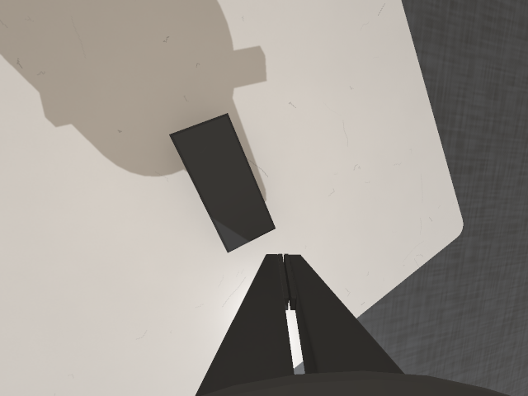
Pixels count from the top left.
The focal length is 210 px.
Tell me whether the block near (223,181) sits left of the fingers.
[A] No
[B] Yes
B

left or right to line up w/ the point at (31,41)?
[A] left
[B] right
A

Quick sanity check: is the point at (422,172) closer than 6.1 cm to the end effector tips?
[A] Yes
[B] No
B

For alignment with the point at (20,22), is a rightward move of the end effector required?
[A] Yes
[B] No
B

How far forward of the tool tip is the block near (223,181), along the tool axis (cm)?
0.7 cm

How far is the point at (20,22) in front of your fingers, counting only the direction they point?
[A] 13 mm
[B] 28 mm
A

